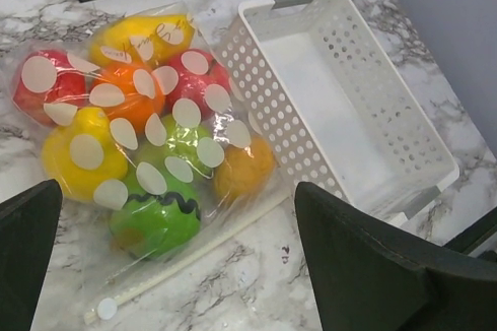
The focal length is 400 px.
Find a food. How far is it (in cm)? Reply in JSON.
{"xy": [246, 168], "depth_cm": 39.0}
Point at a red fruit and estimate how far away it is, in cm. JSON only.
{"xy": [199, 71], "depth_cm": 39.7}
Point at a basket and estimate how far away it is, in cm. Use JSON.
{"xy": [346, 127], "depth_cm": 56.4}
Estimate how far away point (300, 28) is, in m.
0.592
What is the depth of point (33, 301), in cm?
12.3
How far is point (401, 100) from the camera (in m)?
0.532
